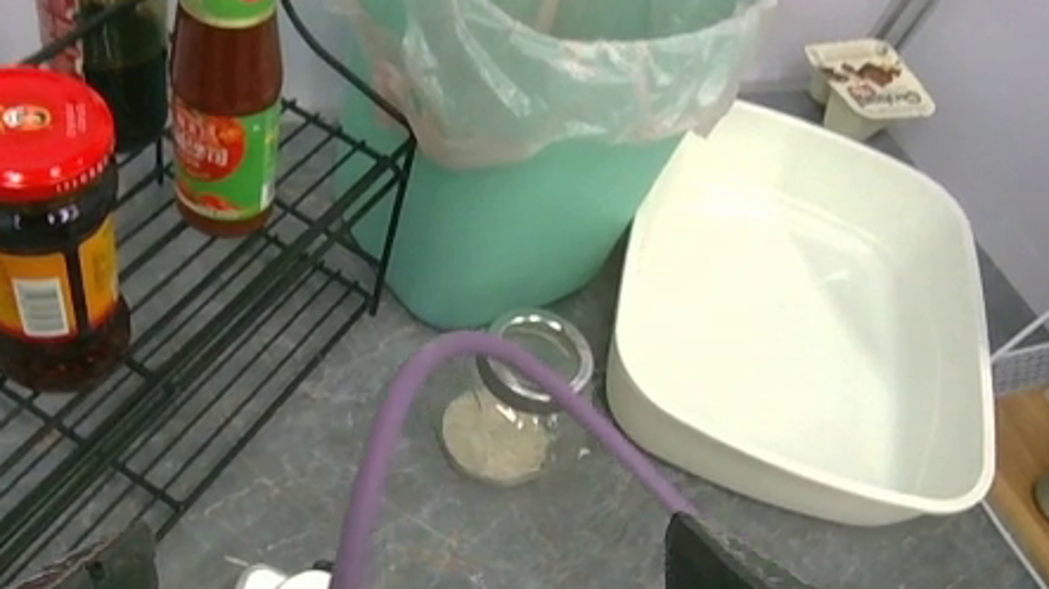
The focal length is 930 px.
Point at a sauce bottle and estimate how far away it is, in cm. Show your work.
Pixel: (226, 46)
Edge pixels: (174, 43), (278, 43)
Span in pixels = 278 - 174 = 104 px
Actual span ≈ 4.7 cm
Depth = focal length · actual span / span in pixels = 930 · 4.7 / 104 = 42.0 cm
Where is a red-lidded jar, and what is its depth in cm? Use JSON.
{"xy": [15, 140], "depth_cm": 32.8}
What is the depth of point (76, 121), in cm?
34.0
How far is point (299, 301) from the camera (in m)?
0.67
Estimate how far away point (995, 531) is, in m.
0.69
